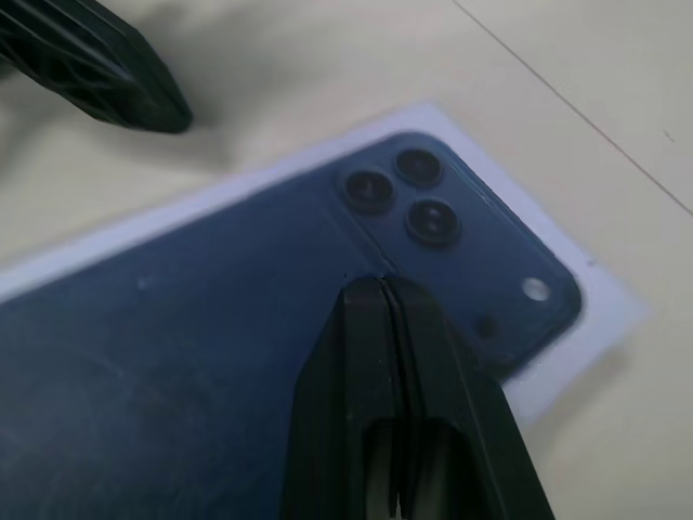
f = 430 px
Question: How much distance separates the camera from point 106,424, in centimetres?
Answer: 8.7cm

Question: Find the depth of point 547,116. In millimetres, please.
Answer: 180mm

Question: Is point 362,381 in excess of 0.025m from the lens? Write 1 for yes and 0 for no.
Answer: 1

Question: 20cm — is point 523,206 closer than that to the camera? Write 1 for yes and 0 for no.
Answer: 1

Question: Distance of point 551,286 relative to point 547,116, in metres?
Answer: 0.098m

